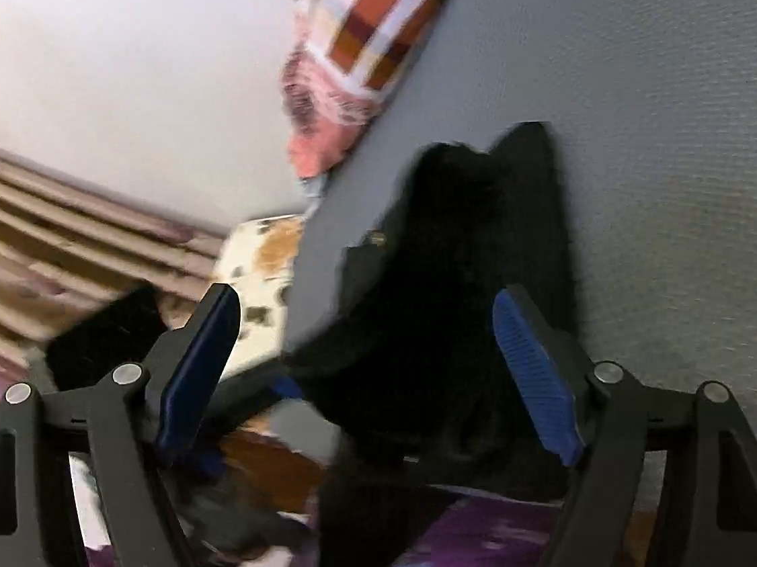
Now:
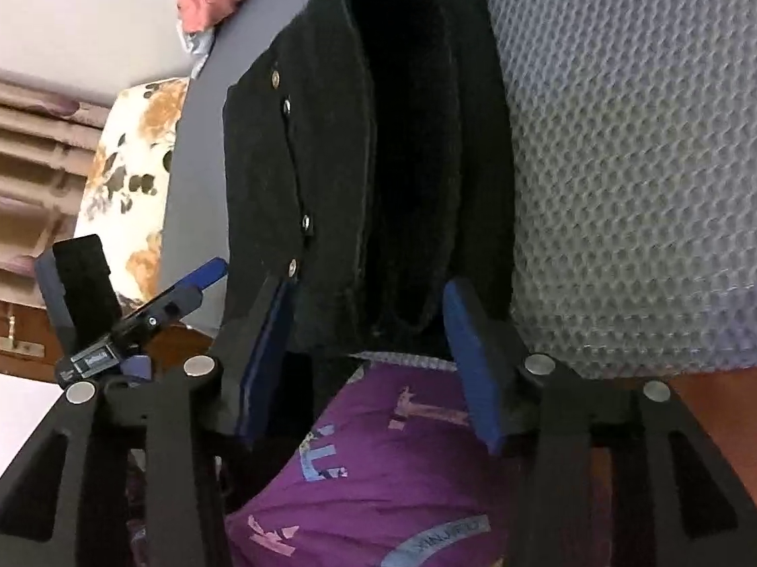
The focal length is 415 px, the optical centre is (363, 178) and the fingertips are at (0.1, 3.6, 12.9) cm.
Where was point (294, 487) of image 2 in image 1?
out of view
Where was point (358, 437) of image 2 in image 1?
[453, 554]
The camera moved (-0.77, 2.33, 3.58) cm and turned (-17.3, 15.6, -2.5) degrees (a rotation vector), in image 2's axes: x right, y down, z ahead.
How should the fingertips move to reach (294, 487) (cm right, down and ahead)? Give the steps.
Same point in image 1: out of view, so can't triangulate
Depth ~ 19.3 cm
Right of the camera ~ -4.1 cm
Down from the camera ~ 18.3 cm
Offset = (right, down, depth) - fingertips = (-4.1, 18.3, 19.3) - (0.1, 3.6, 12.9) = (-4.2, 14.7, 6.4) cm
Between the fingers? no
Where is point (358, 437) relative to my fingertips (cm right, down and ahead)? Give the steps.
Same point in image 1: (453, 554)
Lens distortion: too large to triangulate
Depth ~ 19.3 cm
Right of the camera ~ -0.3 cm
Down from the camera ~ 14.0 cm
Offset = (right, down, depth) - fingertips = (-0.3, 14.0, 19.3) - (0.1, 3.6, 12.9) = (-0.4, 10.4, 6.4) cm
Between the fingers? no
